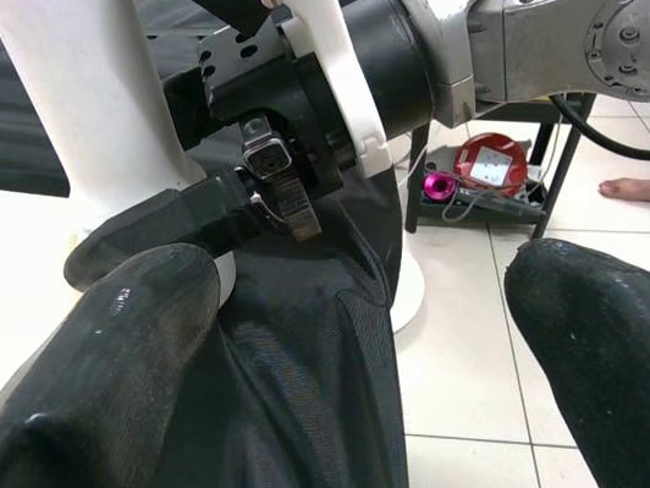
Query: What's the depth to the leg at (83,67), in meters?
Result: 0.130 m
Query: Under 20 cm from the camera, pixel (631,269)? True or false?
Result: True
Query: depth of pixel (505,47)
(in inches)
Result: 5.6 in
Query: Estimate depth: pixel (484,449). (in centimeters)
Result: 85.3 cm
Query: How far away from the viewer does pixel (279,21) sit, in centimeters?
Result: 13.6 cm
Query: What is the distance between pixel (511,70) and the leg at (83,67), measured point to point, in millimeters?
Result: 123 mm
